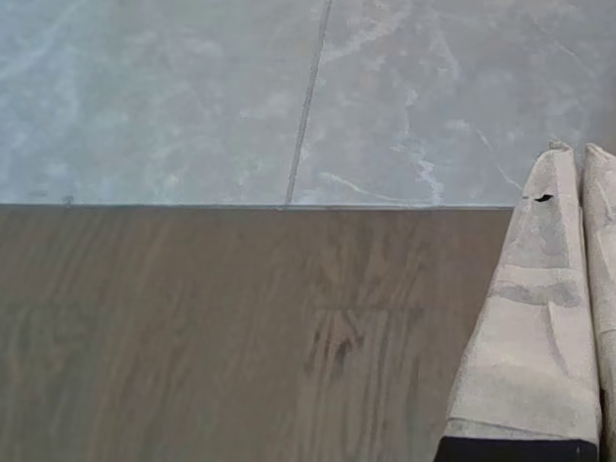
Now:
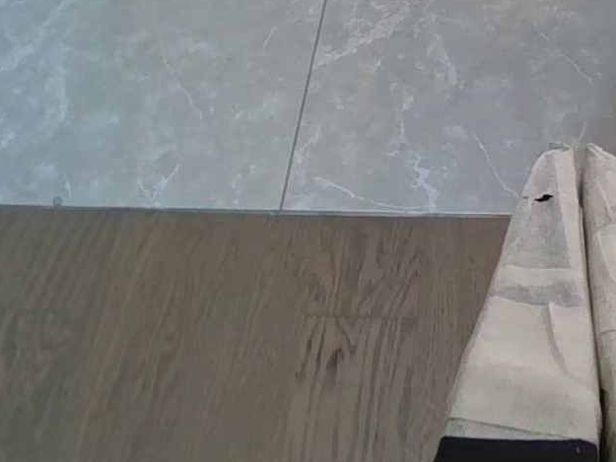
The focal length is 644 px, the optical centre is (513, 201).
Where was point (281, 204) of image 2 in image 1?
[288, 199]
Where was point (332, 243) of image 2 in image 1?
[339, 237]
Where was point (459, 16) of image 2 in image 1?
[461, 12]
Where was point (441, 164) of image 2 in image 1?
[444, 157]
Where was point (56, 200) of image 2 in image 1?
[67, 199]
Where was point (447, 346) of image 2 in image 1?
[454, 336]
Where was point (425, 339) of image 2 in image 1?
[431, 329]
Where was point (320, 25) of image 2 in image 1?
[324, 23]
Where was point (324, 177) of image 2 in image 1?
[330, 172]
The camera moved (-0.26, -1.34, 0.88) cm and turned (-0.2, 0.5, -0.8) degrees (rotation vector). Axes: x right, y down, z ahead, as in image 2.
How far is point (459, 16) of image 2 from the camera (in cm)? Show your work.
Match in image 1: (461, 12)
Lens distortion: small
With the camera's turn undone = (461, 12) rotated by (0.2, -0.5, 0.8) degrees = (458, 9)
Parallax in y = 9 - 16 = -7 px, too small to triangulate
Estimated depth ≈ 94.5 cm
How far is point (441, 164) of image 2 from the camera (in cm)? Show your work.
Match in image 1: (444, 157)
Lens distortion: small
With the camera's turn undone = (444, 157) rotated by (0.2, -0.5, 0.8) degrees = (439, 154)
Parallax in y = 154 - 164 = -10 px
Pixels from centre = 154 - 201 = -47 px
Depth = (focal length · move down - pixels from centre · move ahead) / parallax = (644 · (-1.34) - (-47) · 0.88) / (-10) = (-862.96 - (-41.36)) / (-10) = -821.6 / (-10) = 82.2 cm
